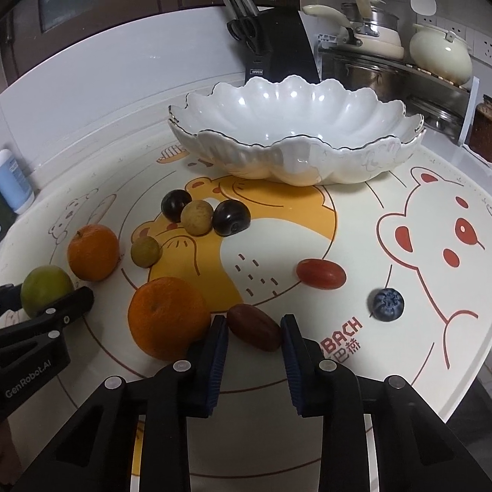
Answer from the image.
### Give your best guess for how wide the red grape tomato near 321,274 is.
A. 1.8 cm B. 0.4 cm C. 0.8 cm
A

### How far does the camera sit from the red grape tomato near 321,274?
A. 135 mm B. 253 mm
A

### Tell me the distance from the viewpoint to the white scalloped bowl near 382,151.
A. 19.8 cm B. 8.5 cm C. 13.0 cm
C

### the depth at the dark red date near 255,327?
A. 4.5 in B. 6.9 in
A

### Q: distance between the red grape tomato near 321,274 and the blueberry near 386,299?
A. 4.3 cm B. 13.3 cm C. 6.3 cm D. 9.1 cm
A

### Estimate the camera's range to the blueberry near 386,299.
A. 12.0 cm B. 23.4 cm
A

